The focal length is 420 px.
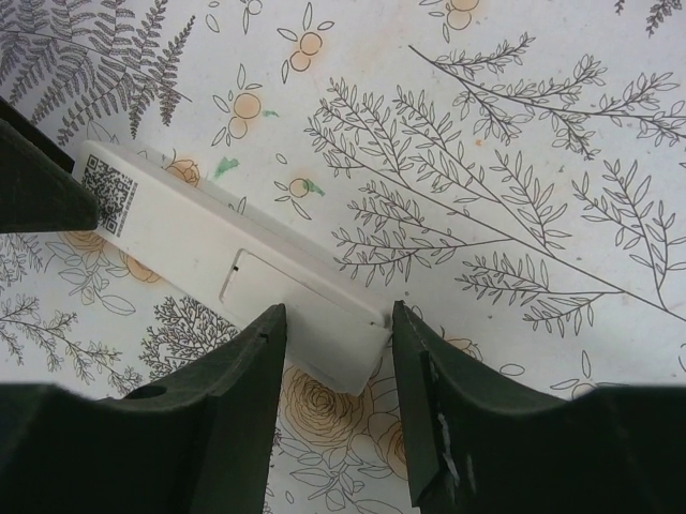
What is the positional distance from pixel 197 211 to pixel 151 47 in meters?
0.090

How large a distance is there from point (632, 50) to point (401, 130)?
8.0 centimetres

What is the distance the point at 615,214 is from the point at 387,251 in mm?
80

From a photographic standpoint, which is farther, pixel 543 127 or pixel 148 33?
pixel 148 33

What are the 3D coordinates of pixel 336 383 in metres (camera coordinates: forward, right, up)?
(0.150, -0.003, -0.044)

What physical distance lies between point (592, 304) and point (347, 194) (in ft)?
0.318

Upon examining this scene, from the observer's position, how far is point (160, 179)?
169 millimetres

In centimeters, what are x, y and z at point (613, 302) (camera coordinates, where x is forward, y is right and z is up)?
(14.3, 9.2, -1.4)

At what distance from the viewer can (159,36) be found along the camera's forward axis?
0.190m

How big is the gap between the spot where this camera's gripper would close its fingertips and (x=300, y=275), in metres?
0.020

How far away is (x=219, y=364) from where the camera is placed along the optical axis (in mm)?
92

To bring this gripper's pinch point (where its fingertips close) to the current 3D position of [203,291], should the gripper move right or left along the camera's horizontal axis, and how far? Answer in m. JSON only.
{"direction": "left", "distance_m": 0.053}

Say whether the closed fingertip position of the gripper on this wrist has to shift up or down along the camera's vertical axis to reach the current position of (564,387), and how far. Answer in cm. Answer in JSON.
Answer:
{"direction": "down", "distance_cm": 2.5}

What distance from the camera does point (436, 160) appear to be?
158 millimetres

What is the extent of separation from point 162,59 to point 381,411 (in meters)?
0.182

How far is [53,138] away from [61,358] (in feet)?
0.366

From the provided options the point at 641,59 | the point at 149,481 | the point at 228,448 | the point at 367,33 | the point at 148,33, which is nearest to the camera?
the point at 149,481

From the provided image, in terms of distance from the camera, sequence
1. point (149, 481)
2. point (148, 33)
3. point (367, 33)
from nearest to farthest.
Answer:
point (149, 481), point (367, 33), point (148, 33)

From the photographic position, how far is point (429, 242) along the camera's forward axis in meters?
0.159

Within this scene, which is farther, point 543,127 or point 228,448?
point 543,127

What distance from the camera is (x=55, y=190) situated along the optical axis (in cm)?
15.0

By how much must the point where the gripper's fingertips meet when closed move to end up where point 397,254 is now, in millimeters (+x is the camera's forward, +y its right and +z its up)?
(14, 22, 22)

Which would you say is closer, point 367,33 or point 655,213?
point 655,213

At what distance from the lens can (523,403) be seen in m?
0.066

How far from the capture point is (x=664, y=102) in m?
0.137

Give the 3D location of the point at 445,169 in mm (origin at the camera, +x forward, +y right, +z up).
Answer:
(157, 38, 34)

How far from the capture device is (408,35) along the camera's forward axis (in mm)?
159
